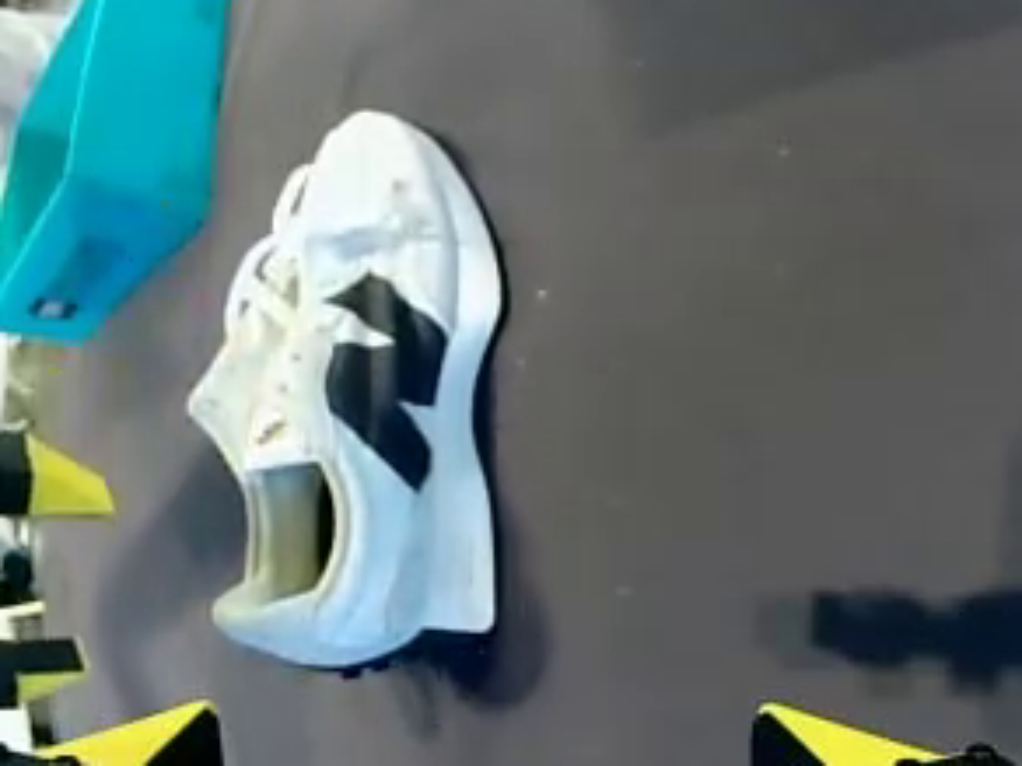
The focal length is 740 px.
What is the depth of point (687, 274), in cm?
29.0
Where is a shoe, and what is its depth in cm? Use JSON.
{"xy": [365, 306], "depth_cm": 33.4}
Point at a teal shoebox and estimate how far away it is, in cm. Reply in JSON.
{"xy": [110, 169], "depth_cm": 52.1}
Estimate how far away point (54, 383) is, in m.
0.925
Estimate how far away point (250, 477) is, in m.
0.325
